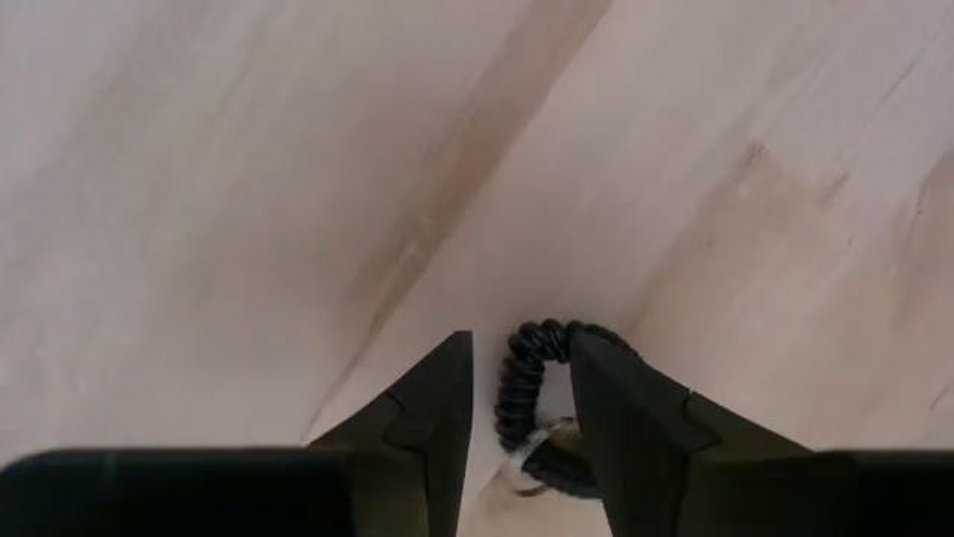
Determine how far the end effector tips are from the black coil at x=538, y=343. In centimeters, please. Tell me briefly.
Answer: The distance from the fingertips to the black coil at x=538, y=343 is 0.4 cm.
